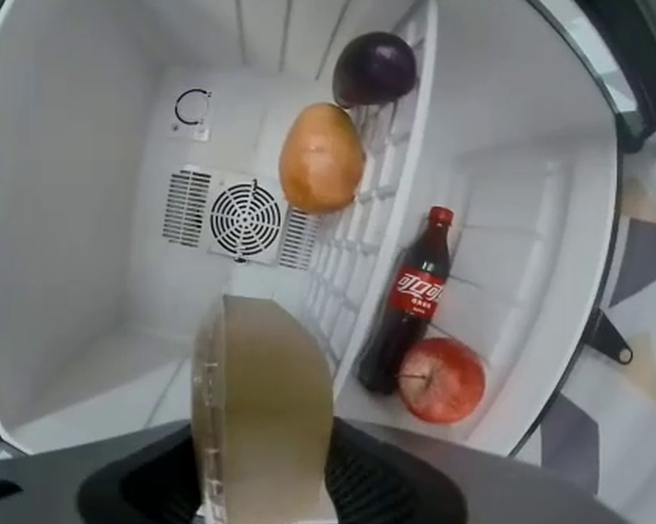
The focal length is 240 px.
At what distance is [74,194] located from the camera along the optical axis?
12.7cm

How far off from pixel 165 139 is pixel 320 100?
183 millimetres

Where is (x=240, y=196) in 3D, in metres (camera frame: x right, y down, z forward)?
(-0.094, -0.076, 0.250)

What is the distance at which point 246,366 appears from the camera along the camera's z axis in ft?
0.208

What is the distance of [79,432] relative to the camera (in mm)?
83

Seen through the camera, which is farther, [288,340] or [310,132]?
[310,132]

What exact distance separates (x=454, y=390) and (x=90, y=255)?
1.181ft

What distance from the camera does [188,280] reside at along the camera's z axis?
0.251 m

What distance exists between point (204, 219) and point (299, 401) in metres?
0.243

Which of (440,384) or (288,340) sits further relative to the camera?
(440,384)

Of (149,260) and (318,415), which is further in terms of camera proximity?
(149,260)

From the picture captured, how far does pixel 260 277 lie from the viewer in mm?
275

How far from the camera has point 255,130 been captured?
249 mm

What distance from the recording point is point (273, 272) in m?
0.278

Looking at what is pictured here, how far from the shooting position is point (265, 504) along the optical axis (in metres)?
0.054

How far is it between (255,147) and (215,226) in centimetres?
10.0

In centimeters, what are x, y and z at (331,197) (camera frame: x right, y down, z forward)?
(0.3, -4.6, 17.1)

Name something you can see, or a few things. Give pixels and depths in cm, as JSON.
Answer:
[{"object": "mini fridge", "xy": [64, 221], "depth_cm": 12.0}, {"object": "cola bottle", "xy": [412, 294], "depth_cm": 26.7}, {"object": "tan container", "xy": [259, 412], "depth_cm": 5.8}]
